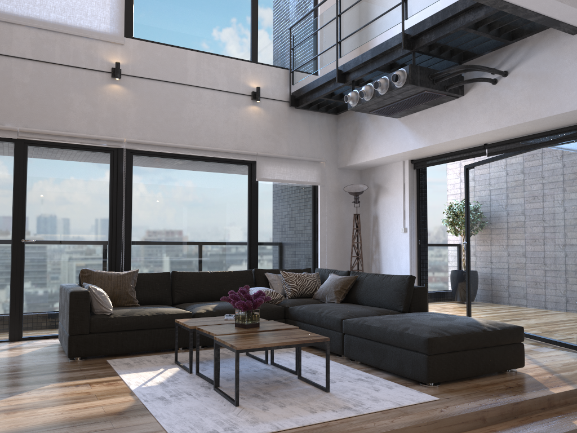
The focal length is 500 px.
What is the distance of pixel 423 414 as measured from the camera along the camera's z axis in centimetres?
283

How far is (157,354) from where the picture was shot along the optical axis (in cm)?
441

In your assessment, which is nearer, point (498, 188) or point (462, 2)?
point (462, 2)

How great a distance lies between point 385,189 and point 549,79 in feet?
8.87

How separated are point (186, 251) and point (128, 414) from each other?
10.6 feet

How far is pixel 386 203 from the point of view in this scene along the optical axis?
261 inches

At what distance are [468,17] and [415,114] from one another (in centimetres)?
156

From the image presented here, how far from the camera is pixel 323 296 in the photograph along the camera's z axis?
5346 mm

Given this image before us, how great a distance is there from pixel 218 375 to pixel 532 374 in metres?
2.32

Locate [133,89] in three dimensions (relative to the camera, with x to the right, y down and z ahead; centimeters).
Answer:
(-175, -152, 564)

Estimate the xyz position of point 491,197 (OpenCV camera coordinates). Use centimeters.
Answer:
(245, -33, 602)

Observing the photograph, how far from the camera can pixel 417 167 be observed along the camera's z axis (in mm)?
6221

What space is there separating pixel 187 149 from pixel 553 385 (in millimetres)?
4378

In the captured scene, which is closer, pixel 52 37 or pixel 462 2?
pixel 462 2

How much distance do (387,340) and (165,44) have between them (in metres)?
4.29

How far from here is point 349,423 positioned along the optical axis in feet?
8.79

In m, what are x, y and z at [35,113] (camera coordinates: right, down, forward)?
(-2.60, -1.14, 5.15)

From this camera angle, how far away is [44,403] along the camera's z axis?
3001mm

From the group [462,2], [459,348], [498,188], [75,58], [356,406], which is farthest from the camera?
[498,188]

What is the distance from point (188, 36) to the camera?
19.8 ft

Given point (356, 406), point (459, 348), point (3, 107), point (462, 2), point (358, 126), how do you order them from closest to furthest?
point (356, 406) < point (459, 348) < point (462, 2) < point (3, 107) < point (358, 126)

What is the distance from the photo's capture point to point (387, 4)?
194 inches

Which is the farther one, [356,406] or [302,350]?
[302,350]
